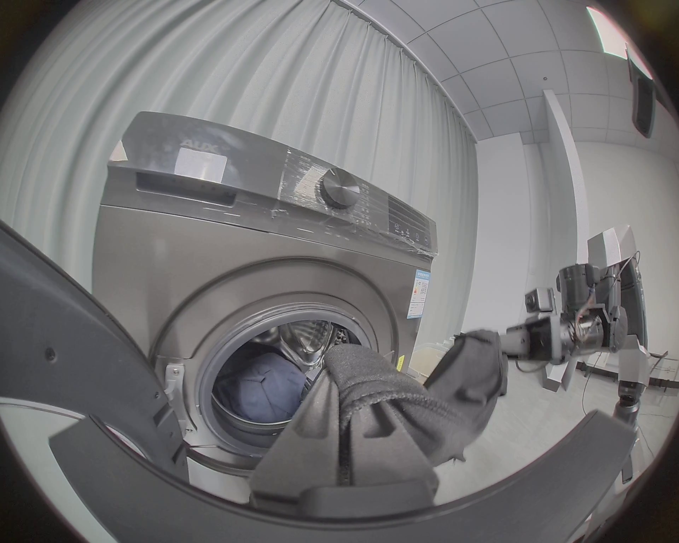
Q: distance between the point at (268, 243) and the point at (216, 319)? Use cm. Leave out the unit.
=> 11.5
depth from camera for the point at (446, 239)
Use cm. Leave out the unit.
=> 152.1
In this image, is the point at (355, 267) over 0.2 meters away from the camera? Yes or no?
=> yes
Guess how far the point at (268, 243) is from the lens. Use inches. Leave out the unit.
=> 8.3
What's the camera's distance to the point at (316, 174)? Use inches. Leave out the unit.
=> 9.1
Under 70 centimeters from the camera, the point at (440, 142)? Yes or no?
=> no
